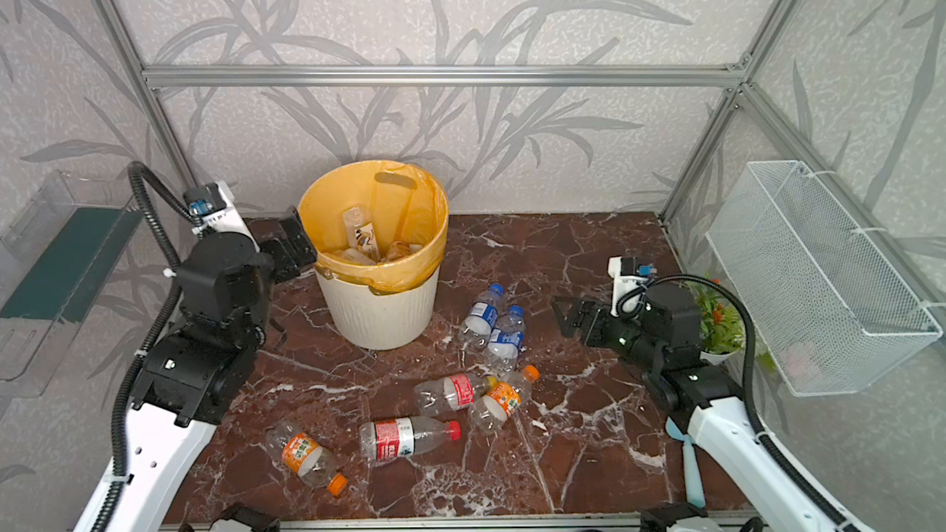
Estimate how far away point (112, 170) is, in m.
0.909
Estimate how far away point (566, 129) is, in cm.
108.9
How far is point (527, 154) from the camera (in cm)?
113.8
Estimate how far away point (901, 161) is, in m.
0.680
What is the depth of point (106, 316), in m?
0.889
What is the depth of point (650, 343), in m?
0.648
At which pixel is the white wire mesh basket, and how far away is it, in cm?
(845, 328), 61.9 cm
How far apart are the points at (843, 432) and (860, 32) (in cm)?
62.4
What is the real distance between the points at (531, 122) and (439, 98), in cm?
21.5
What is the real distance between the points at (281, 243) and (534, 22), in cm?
66.6
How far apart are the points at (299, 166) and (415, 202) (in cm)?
37.2
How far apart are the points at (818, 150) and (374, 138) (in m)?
0.834
